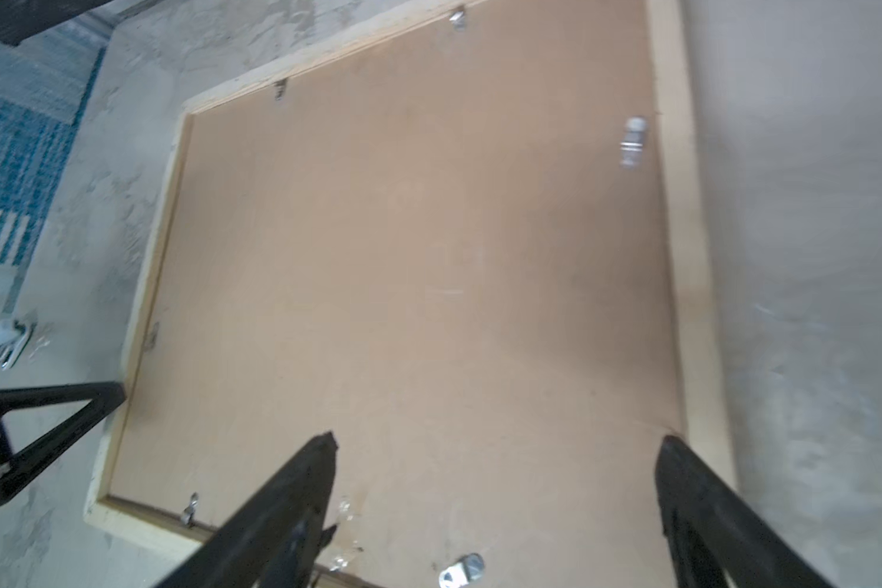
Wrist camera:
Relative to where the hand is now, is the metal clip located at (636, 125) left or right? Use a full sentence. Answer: Horizontally, the metal clip located at (636, 125) is offset from the gripper to the right.
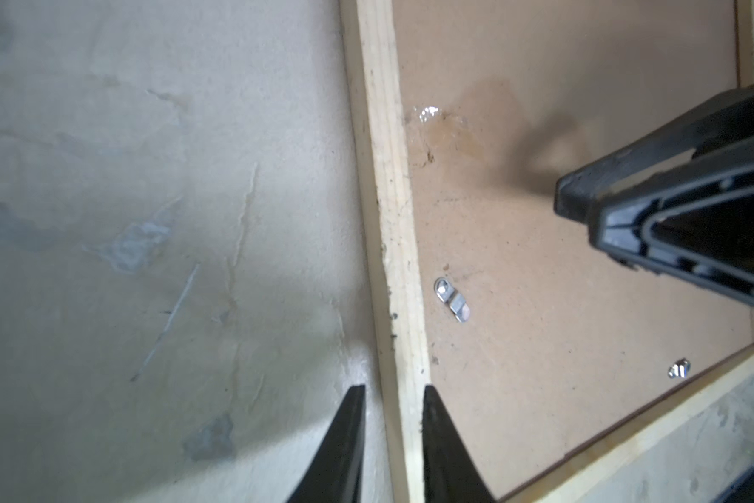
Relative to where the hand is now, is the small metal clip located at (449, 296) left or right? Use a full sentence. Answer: Horizontally, the small metal clip located at (449, 296) is offset from the gripper to the right.
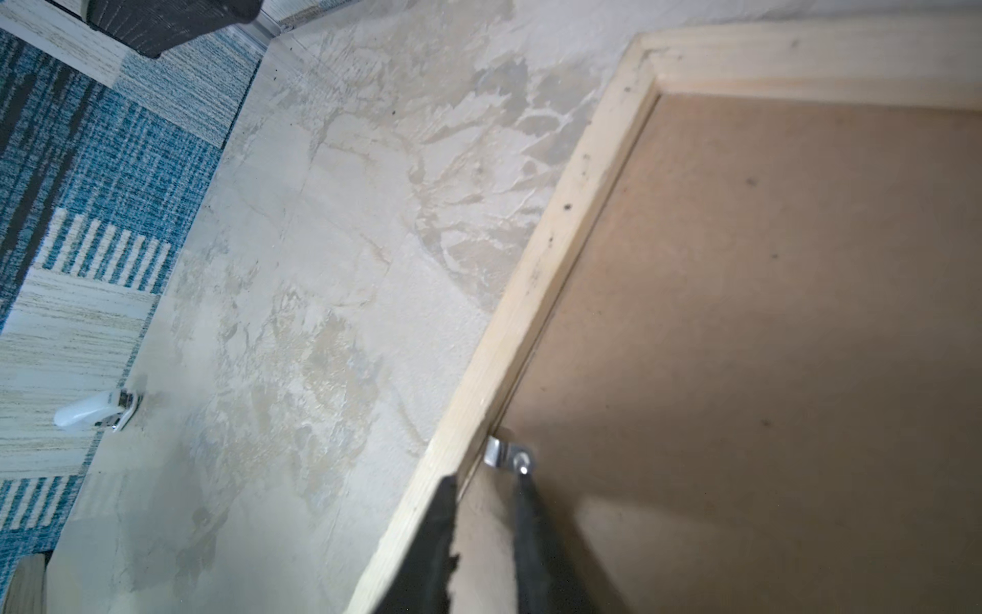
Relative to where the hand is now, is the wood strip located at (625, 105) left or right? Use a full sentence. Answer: Horizontally, the wood strip located at (625, 105) is offset from the gripper to the right.
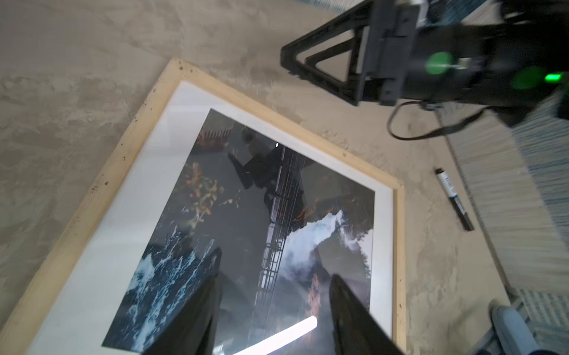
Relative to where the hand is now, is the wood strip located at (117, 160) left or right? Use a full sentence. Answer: Horizontally, the wood strip located at (117, 160) is offset from the gripper to the left.
